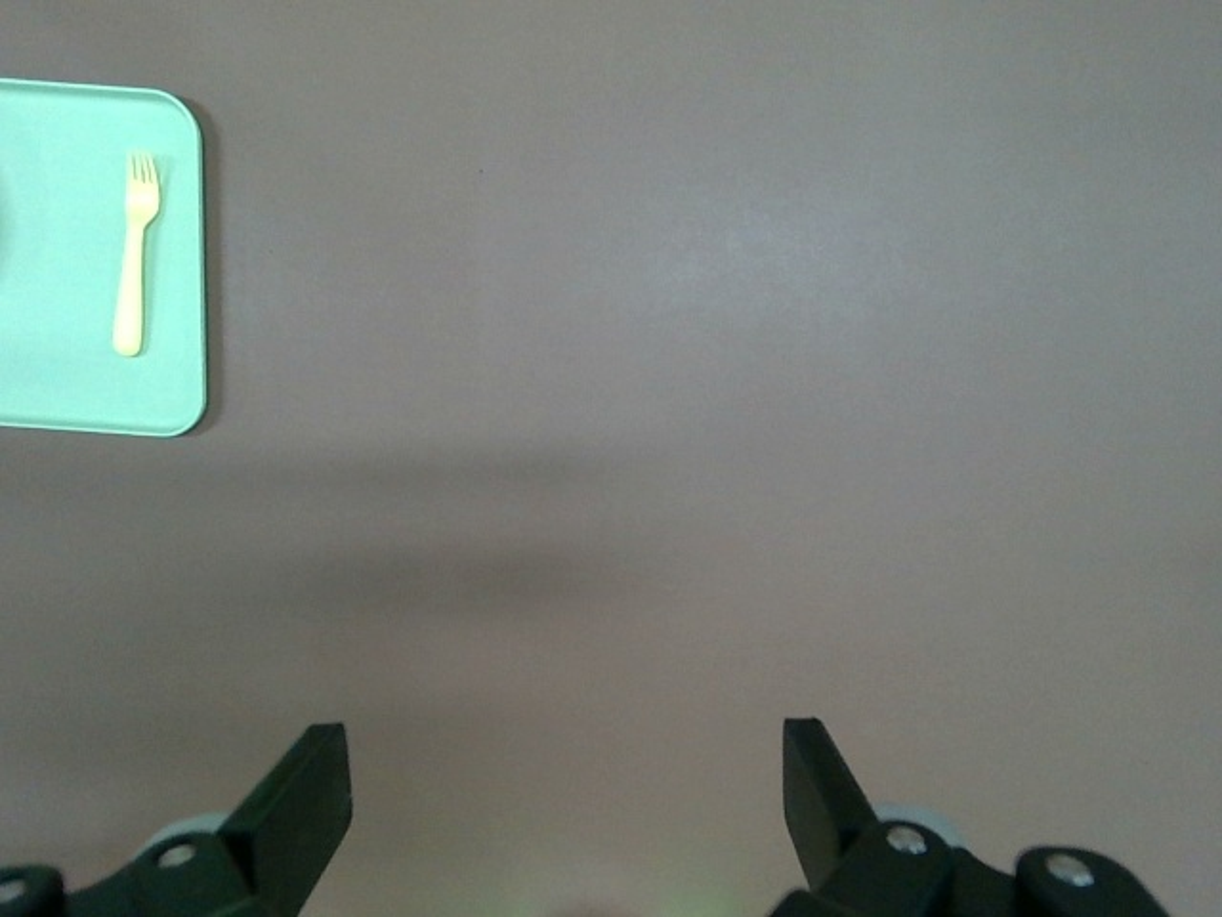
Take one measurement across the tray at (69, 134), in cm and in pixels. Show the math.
True size: about 26.7 cm
Edges: (103, 86), (103, 430)
Size in pixels = 430 - 86 = 344 px
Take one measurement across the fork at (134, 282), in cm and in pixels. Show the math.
True size: about 15.9 cm
Edges: (129, 356), (145, 152)
Size in pixels = sqrt((145 - 129)^2 + (356 - 152)^2) = 205 px
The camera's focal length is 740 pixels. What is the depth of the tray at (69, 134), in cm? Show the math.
Distance from the camera = focal length * true size / size in pixels = 740 * 26.7 / 344 = 57.4 cm
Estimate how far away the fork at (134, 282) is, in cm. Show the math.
Distance from the camera = focal length * true size / size in pixels = 740 * 15.9 / 205 = 57.4 cm
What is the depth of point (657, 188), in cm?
56.1
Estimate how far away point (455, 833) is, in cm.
66.2
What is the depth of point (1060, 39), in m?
0.533
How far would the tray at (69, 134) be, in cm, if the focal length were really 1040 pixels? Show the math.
Distance from the camera = focal length * true size / size in pixels = 1040 * 26.7 / 344 = 80.7 cm
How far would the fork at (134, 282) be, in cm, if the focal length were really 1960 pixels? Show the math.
Distance from the camera = focal length * true size / size in pixels = 1960 * 15.9 / 205 = 152.0 cm
